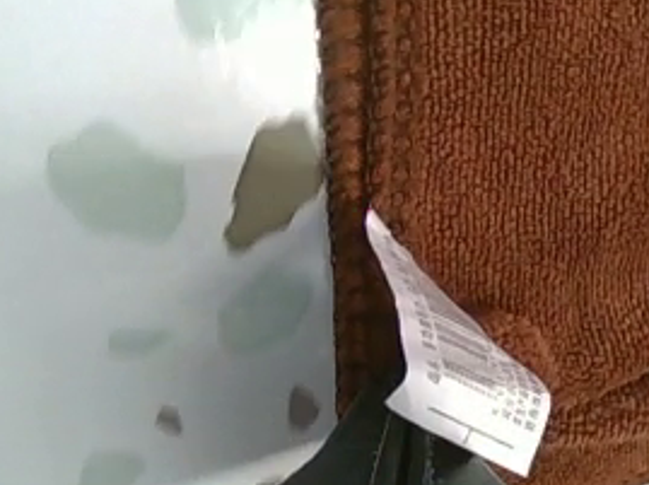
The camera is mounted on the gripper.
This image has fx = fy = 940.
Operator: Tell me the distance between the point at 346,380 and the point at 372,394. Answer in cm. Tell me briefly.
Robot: Around 1.5 centimeters, point to point.
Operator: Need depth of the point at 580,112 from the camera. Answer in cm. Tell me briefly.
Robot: Roughly 13.3 centimeters from the viewpoint.
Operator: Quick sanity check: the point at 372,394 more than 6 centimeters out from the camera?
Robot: yes
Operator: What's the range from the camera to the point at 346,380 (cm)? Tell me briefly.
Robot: That's 14.8 centimeters.
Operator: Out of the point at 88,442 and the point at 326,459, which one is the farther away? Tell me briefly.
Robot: The point at 88,442 lies farther out.
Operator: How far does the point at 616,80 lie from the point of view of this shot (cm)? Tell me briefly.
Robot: Approximately 13.2 centimeters.
